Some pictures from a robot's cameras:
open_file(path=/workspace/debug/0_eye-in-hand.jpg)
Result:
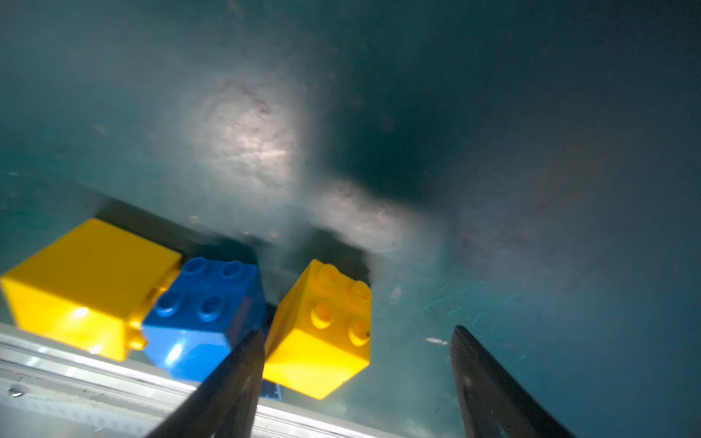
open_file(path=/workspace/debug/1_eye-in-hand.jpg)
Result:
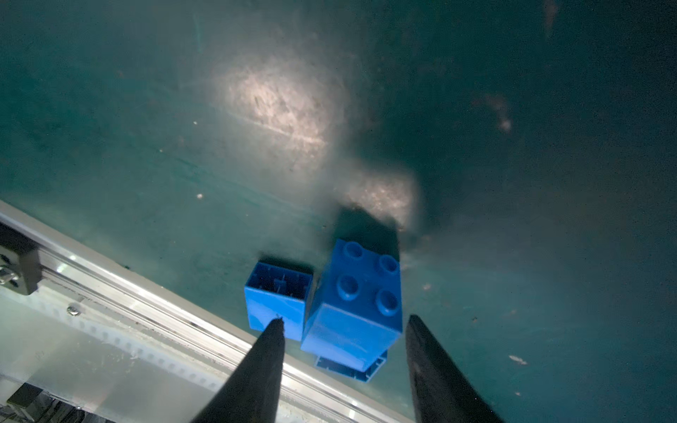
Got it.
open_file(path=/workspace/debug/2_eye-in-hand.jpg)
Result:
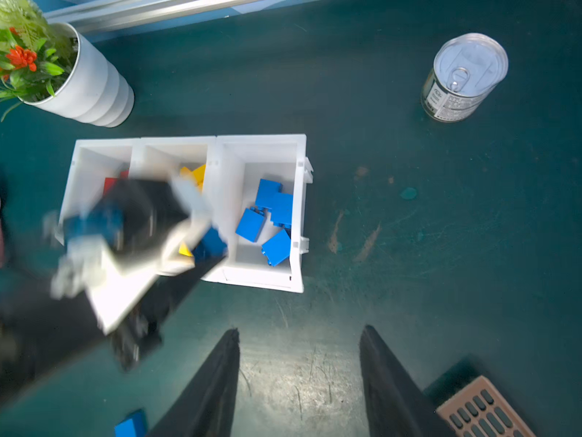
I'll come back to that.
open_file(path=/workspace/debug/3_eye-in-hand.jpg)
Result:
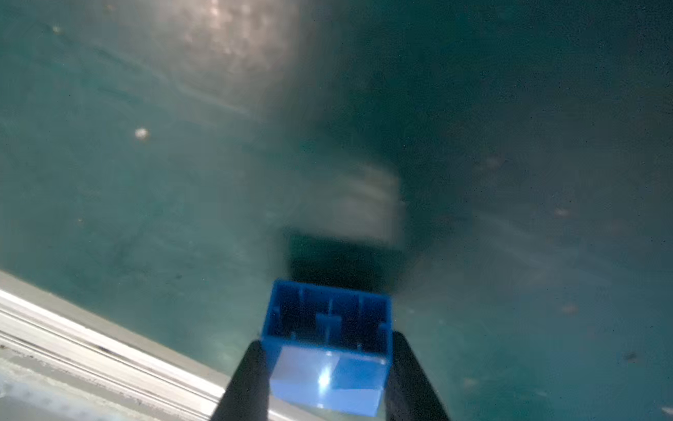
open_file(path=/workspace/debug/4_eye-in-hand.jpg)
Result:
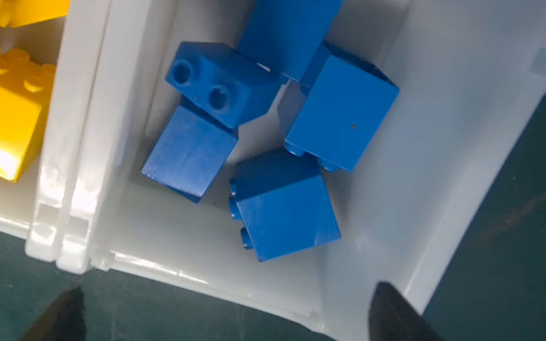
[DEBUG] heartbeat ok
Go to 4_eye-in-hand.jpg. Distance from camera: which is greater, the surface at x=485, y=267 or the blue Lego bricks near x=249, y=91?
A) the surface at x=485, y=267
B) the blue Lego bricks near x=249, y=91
A
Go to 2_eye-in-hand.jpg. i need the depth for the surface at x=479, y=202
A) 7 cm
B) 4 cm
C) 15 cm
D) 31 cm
D
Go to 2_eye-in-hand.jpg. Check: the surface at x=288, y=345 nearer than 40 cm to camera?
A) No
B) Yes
B
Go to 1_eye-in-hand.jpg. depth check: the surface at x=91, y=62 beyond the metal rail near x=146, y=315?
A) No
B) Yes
A
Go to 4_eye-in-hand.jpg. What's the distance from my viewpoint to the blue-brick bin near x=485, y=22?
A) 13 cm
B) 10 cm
A
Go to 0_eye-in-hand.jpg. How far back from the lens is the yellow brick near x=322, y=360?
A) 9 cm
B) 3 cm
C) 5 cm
A
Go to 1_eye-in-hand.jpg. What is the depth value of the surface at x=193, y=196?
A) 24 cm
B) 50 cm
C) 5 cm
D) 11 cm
D
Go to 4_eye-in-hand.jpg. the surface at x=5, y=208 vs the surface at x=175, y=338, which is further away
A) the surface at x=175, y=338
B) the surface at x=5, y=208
A
